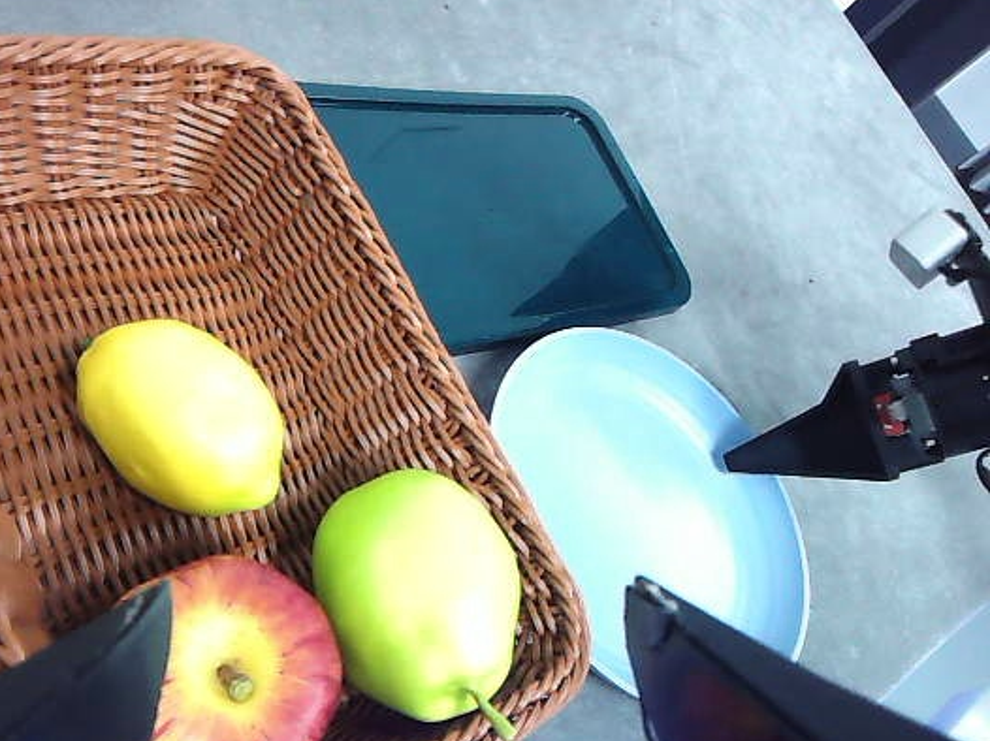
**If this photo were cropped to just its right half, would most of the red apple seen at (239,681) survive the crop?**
no

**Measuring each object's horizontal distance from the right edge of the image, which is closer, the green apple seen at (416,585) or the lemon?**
the green apple

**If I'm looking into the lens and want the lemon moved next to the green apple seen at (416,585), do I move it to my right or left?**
left

